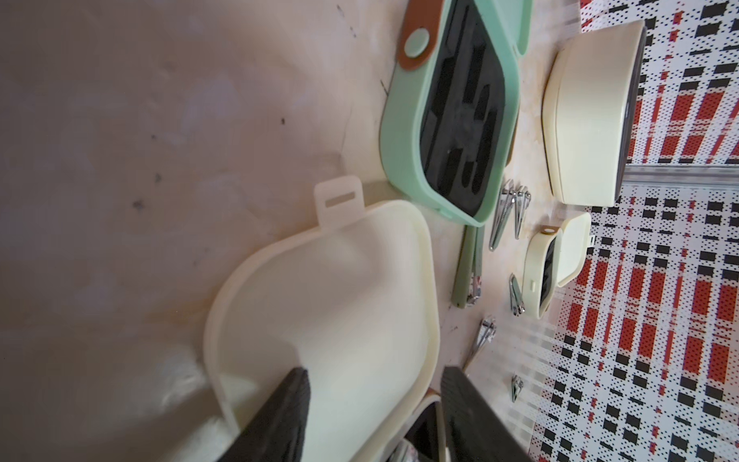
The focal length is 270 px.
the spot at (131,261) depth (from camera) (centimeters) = 6.7
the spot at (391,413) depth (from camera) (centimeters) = 15.3
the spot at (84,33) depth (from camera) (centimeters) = 5.5
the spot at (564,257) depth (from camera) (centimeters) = 44.0
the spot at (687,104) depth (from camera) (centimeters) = 49.6
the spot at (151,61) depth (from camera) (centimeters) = 6.3
